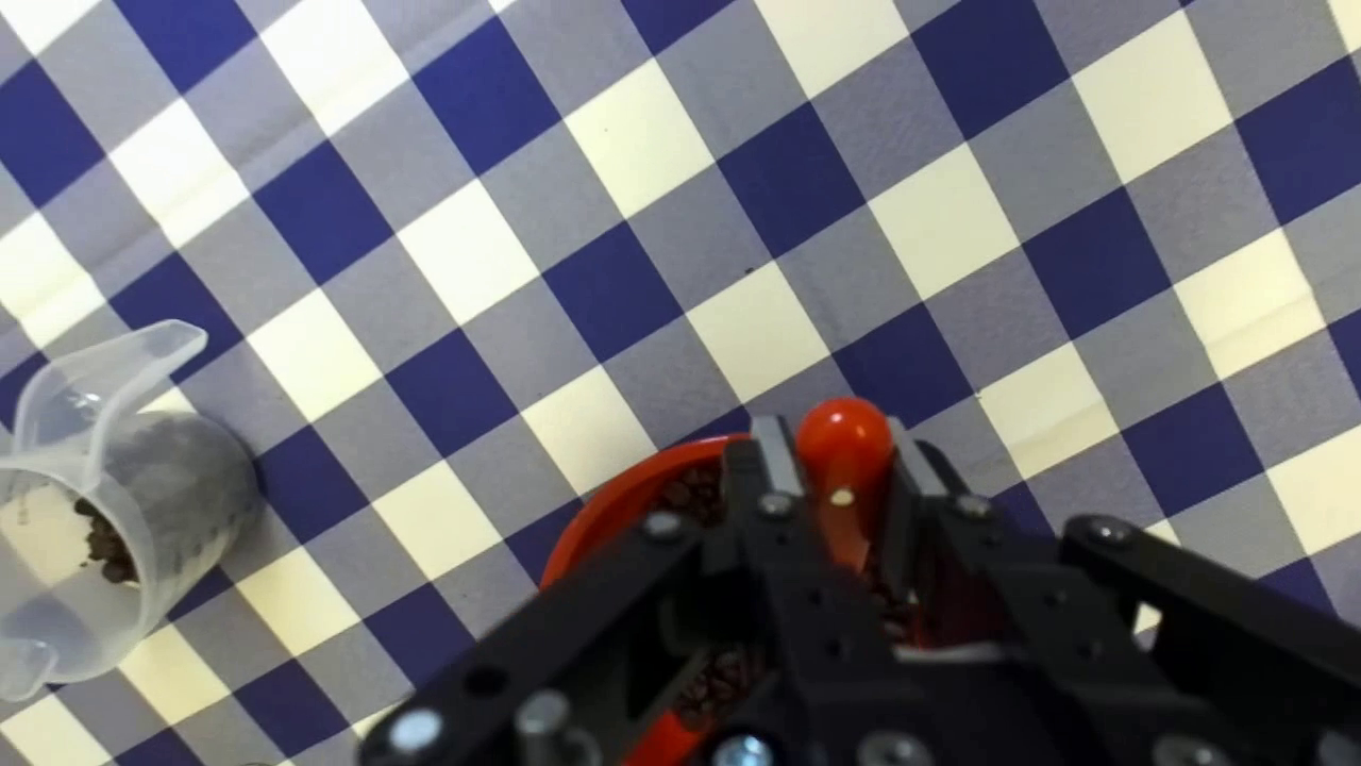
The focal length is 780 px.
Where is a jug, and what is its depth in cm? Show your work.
Position in the image: (130, 490)
Edge pixels: (49, 365), (145, 633)
Apparent size = √((145 - 49)² + (633 - 365)²) = 285 px
Physical size ≈ 9.5 cm
Depth = focal length · physical size / apparent size = 780 · 9.5 / 285 = 26.0 cm
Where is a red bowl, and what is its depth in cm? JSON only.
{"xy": [621, 501], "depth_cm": 27.6}
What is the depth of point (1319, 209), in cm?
28.0
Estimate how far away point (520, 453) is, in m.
0.330
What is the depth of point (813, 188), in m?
0.292
